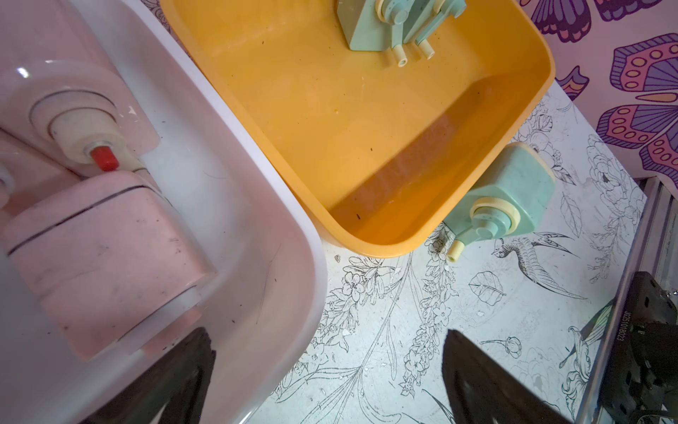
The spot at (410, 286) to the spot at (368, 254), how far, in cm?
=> 10.9 centimeters
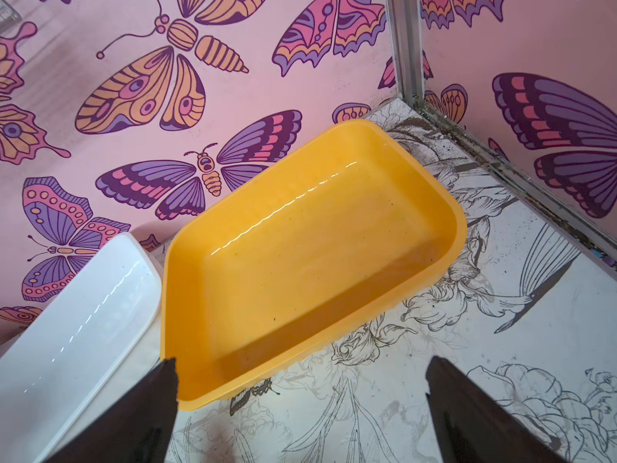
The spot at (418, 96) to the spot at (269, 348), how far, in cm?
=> 47.8 centimeters
